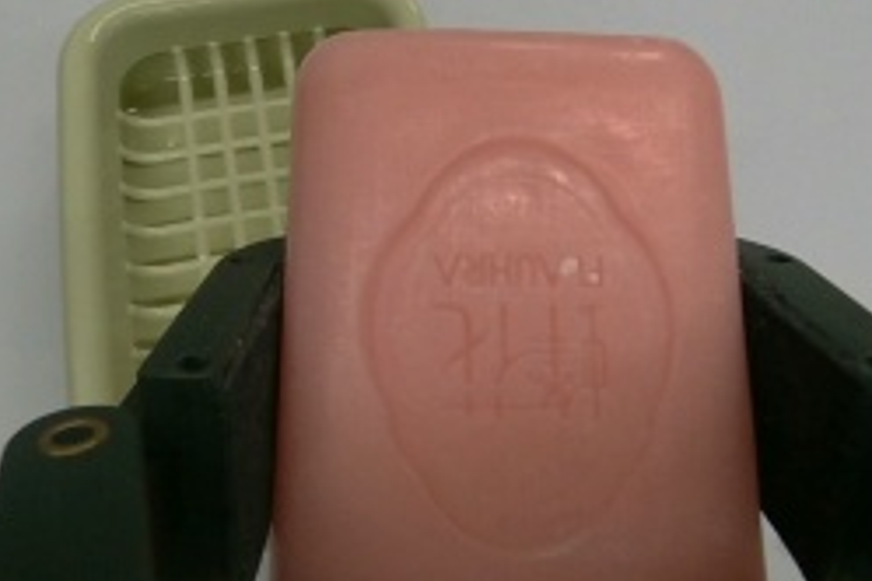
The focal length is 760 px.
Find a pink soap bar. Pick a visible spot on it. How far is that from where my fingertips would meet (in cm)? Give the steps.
Where the fingertips would meet: at (485, 299), depth: about 11.4 cm
Pink soap bar: at (520, 516), depth: about 7.6 cm
Forward = object depth - fingertip depth = 7.6 - 11.4 = -3.8 cm
Right of the fingertips: about 0.0 cm
Down from the fingertips: about 1.9 cm
Total distance = sqrt(forward^2 + right^2 + down^2) = sqrt((-3.8)^2 + 0.0^2 + 1.9^2) = 4.2 cm
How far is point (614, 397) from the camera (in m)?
0.078
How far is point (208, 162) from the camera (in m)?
0.181
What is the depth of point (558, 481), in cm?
7.6
